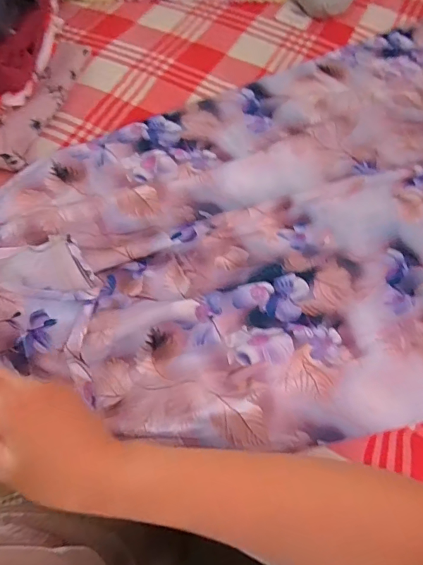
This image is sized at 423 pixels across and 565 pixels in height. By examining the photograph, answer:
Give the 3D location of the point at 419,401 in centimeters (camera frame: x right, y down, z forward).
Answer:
(19.2, 11.0, 41.5)

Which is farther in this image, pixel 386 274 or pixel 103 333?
pixel 386 274

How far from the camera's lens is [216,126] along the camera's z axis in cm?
52.9

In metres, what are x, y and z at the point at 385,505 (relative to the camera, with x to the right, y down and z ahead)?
(0.110, 0.140, 0.284)

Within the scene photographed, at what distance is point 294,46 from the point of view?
2.042ft

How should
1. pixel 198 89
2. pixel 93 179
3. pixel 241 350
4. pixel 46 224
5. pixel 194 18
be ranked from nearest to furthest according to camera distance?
1. pixel 241 350
2. pixel 46 224
3. pixel 93 179
4. pixel 198 89
5. pixel 194 18

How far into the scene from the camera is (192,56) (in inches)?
23.48

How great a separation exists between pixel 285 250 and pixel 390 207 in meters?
0.132

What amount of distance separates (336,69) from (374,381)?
1.385 feet

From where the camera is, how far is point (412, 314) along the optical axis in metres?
0.433

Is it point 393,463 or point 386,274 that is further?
point 386,274

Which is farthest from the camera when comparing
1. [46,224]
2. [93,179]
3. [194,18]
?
[194,18]

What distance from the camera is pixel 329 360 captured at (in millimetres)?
396

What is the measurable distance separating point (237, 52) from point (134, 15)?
6.88 inches

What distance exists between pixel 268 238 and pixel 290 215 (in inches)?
1.34

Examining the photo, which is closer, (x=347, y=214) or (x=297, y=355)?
(x=297, y=355)

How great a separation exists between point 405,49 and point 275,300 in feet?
1.439

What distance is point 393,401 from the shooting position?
1.320ft

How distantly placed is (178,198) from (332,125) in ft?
0.695

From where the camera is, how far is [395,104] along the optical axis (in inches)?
21.77

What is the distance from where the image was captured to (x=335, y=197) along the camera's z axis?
1.552ft

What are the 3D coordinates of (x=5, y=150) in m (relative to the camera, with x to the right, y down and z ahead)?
(-0.216, -0.138, 0.462)

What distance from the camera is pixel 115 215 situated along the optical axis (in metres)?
0.451
